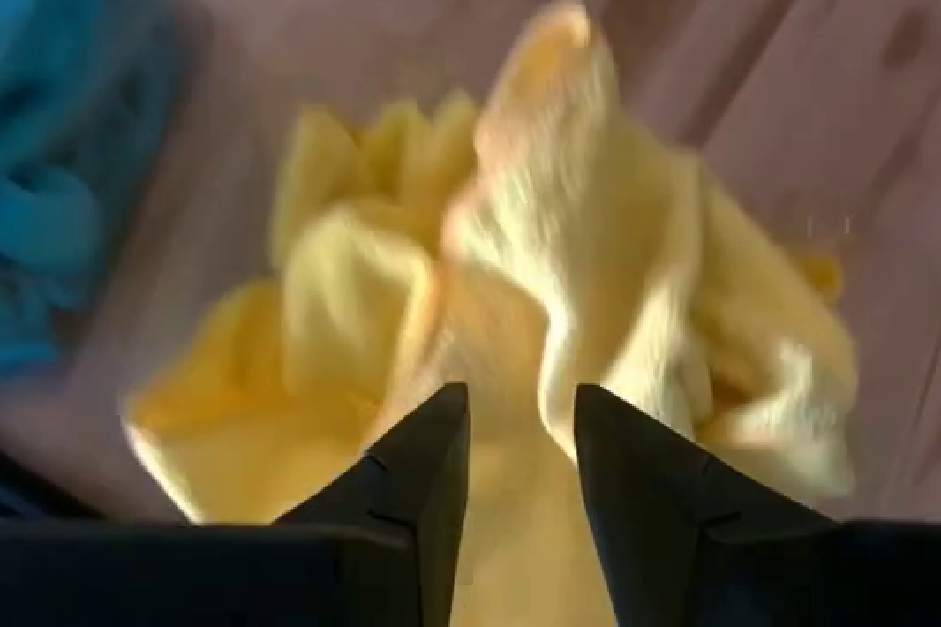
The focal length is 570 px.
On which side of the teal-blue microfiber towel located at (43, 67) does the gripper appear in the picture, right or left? right
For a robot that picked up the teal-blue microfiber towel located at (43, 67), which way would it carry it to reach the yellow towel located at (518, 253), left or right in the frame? right
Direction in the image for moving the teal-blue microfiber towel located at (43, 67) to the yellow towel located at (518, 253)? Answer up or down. down
